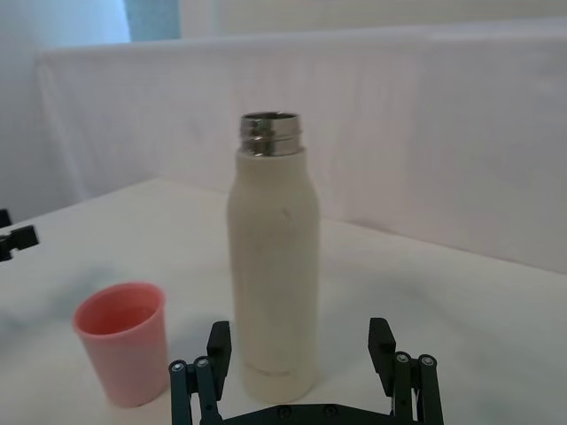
Find the depth of the surface at <543, 173>. [cm]
=> 41.9
how far is the surface at <446, 18> from the surface at <163, 396> in real life
[cm]
=> 55.3
What's the distance from my viewpoint to the surface at <275, 327> in cm?
=> 25.3
